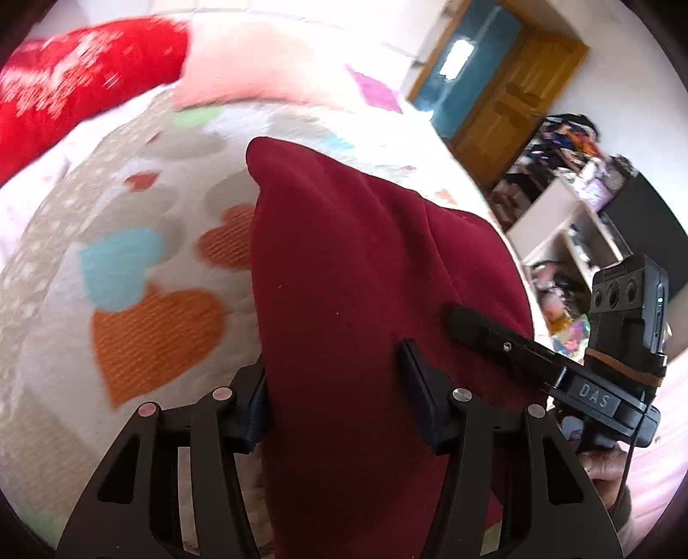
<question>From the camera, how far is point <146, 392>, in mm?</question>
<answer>130 millimeters from the camera.</answer>
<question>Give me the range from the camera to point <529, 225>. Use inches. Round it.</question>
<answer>53 inches from the camera.</answer>
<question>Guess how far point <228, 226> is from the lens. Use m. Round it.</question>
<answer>Roughly 0.23 meters.</answer>
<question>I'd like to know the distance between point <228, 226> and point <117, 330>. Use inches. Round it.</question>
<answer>It's about 6 inches.</answer>
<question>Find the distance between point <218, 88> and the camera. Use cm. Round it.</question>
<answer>Depth: 33 centimeters.</answer>
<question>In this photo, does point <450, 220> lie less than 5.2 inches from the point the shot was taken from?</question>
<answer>Nope.</answer>
